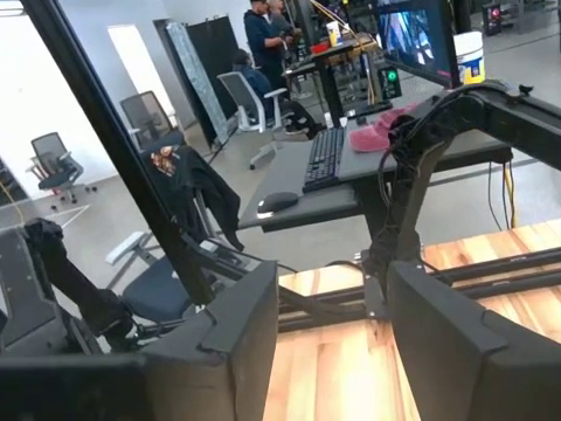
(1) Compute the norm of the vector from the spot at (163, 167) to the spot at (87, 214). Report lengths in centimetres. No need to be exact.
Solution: Approximately 365 centimetres.
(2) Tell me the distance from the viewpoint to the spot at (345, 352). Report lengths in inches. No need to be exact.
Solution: Its depth is about 26 inches.
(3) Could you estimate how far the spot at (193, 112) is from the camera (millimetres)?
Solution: Looks like 5360 millimetres.
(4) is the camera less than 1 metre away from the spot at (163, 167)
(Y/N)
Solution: N
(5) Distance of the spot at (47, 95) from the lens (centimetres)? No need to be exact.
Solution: Approximately 511 centimetres.
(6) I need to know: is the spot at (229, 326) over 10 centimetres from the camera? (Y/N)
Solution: N
